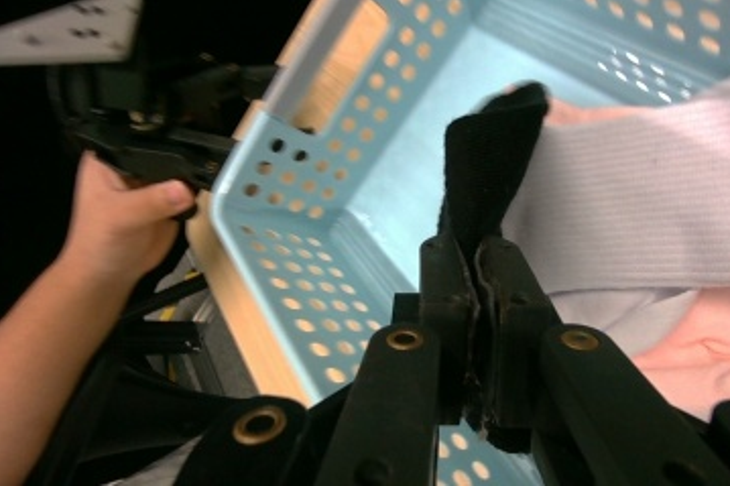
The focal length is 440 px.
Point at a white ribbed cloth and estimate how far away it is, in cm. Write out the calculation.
Location: (676, 196)
Edge pixels: (651, 110), (683, 286)
Apparent size = sqrt((683 - 651)**2 + (286 - 110)**2) = 179 px
Physical size ~ 7.2 cm
Distance = focal length * physical size / apparent size = 440 * 7.2 / 179 = 17.7 cm
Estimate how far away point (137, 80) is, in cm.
24.4
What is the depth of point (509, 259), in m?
0.09
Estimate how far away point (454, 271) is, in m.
0.09
